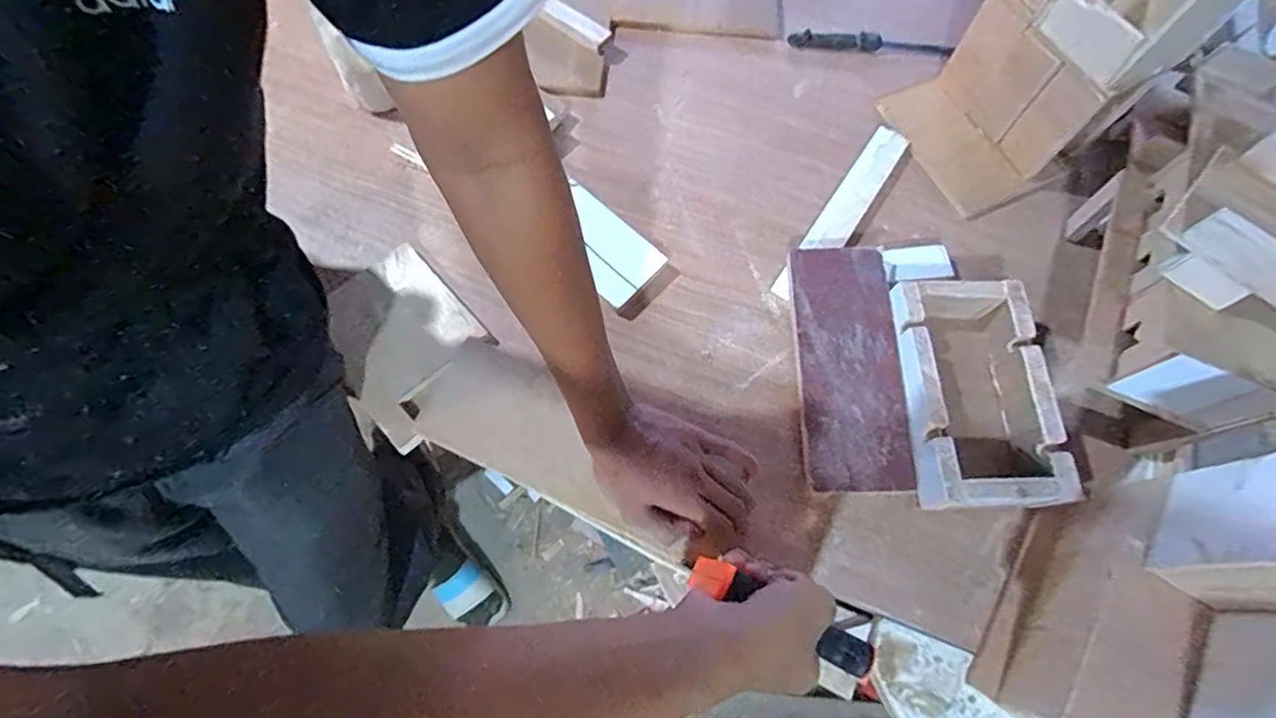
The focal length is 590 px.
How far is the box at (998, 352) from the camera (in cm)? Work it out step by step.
Opposite edges: (968, 280), (999, 507)
Actual size ≈ 21.3 cm
Apparent size = √((999 - 968)² + (507 - 280)²) = 229 px
Depth = focal length · actual size / apparent size = 590 · 21.3 / 229 = 54.9 cm
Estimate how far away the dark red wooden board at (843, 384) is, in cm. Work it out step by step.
Opposite edges: (841, 248), (861, 492)
Actual size ≈ 23.4 cm
Apparent size = √((861 - 841)² + (492 - 248)²) = 245 px
Depth = focal length · actual size / apparent size = 590 · 23.4 / 245 = 56.4 cm
